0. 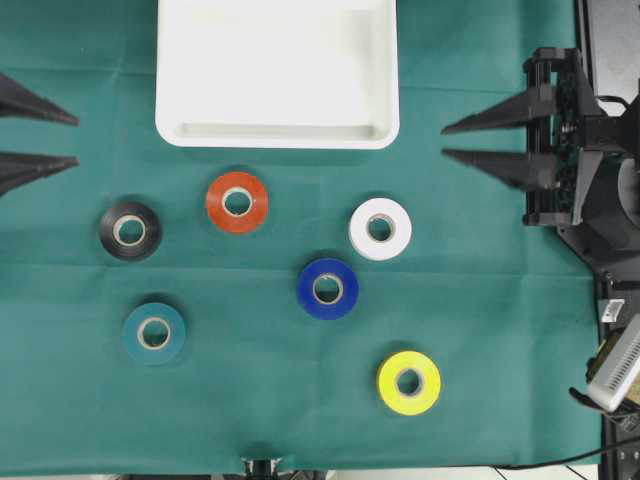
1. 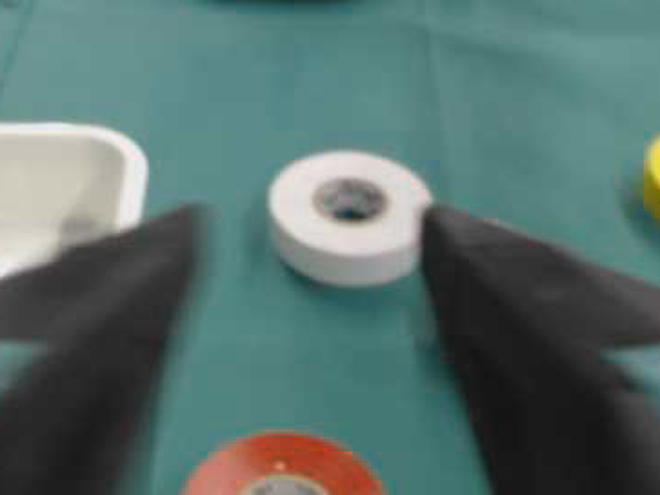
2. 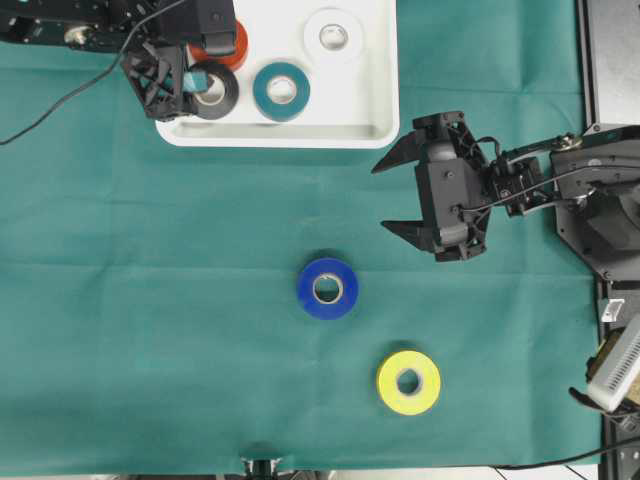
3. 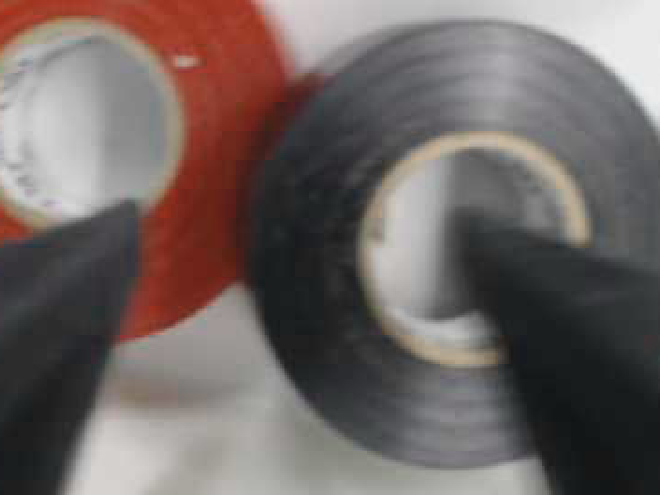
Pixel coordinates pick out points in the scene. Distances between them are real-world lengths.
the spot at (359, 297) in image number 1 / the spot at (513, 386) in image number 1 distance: 15 inches.
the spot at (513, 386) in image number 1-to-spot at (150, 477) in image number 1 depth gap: 12 inches.
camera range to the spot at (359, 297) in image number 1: 20 inches.
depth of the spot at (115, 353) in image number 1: 5 inches.
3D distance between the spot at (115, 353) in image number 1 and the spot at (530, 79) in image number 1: 22 inches.
